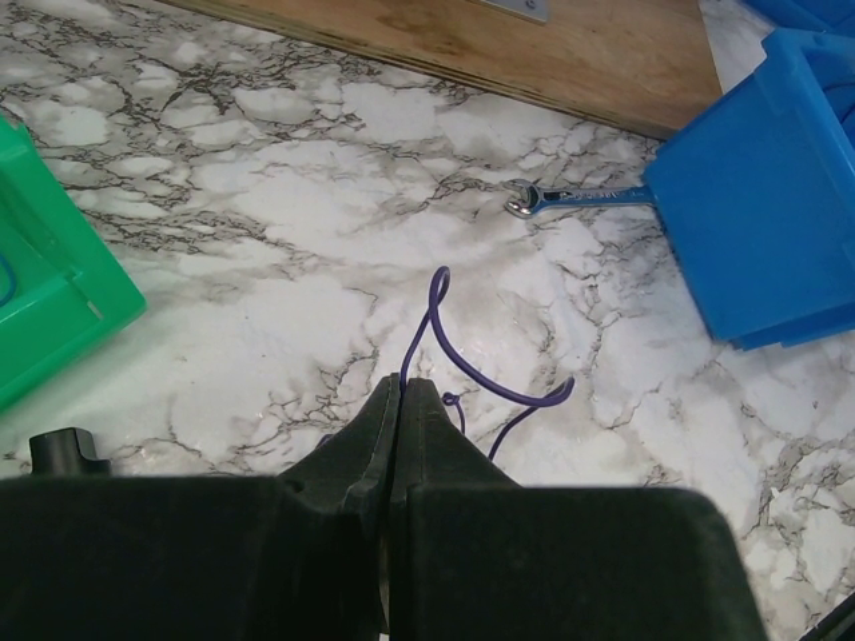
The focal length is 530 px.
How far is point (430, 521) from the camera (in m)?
0.033
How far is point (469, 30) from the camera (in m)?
0.331
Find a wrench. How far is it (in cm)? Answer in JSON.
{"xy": [536, 199], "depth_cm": 31.6}
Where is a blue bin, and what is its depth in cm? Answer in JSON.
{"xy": [752, 186], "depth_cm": 29.4}
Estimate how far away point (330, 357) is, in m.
0.244
